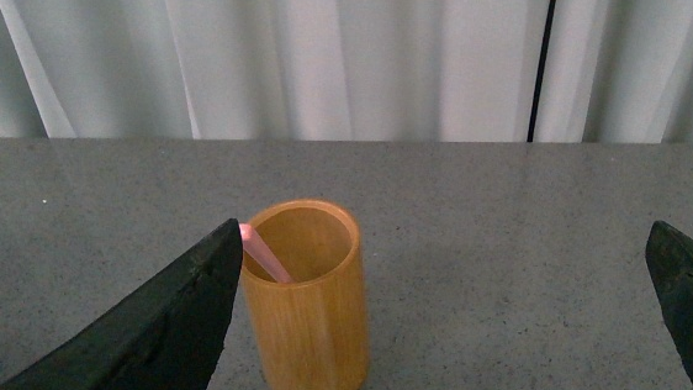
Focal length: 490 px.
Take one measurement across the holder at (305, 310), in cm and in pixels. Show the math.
Actual size ≈ 7.3 cm
Edge pixels: (250, 310), (365, 301)
Apparent size = sqrt((365 - 250)^2 + (310 - 301)^2) = 115 px
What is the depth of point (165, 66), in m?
0.64
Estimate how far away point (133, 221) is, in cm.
51.6
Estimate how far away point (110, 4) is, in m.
0.59
